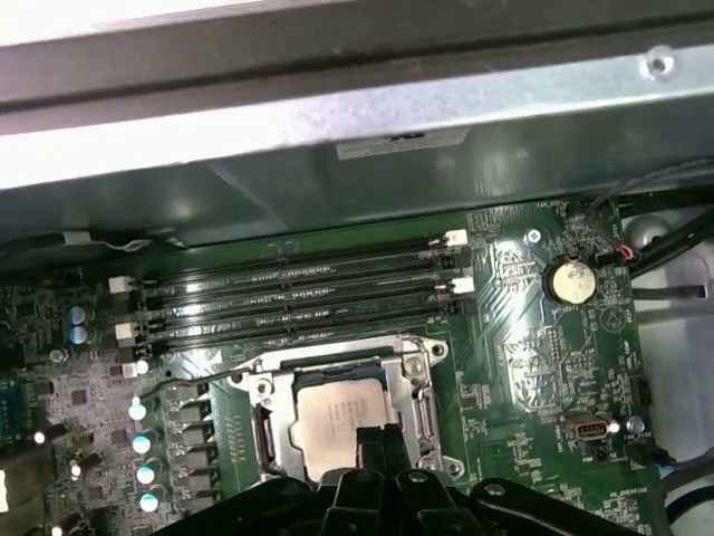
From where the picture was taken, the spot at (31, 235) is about 0.150m away.
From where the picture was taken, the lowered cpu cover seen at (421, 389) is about 0.201m away.
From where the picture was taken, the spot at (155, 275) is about 0.205m away.
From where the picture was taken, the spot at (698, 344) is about 0.222m away.
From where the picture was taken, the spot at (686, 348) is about 0.222m away.
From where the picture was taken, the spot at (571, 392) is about 0.207m away.
